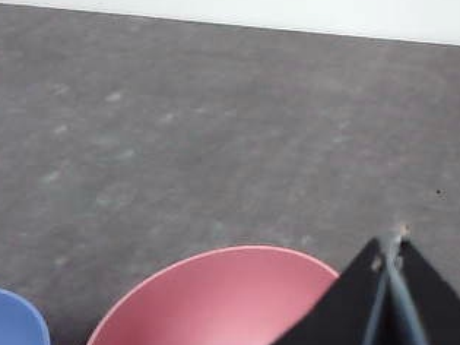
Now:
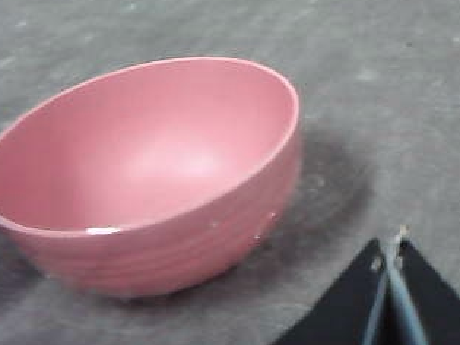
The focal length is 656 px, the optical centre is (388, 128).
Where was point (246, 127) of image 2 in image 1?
hidden
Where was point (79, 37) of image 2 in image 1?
[120, 152]
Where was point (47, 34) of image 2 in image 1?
[88, 145]
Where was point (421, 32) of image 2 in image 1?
[448, 178]
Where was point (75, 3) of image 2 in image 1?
[112, 107]
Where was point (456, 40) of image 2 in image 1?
out of view
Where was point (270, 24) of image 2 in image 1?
[305, 152]
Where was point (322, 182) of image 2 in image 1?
out of view
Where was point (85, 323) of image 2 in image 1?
out of view
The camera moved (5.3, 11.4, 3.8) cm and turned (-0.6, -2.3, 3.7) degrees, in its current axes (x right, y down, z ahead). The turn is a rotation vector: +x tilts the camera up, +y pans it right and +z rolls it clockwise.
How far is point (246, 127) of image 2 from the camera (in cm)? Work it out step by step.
Same point in image 1: hidden, so can't triangulate
Depth by eye ≈ 37.4 cm
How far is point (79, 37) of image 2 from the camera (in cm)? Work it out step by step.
Same point in image 1: (120, 152)
Lens distortion: small
With the camera's turn undone = (120, 152) rotated by (0.6, 2.3, -3.7) degrees = (152, 161)
Parallax in y = 161 - 37 = 124 px
Pixels from centre = 161 - 128 = 33 px
Depth = (focal length * move down - pixels from centre * move ahead) / parallax = (656 * 11.4 - 33 * 3.8) / 124 = (7478.4 - 125.4) / 124 = 7353 / 124 = 59.3 cm
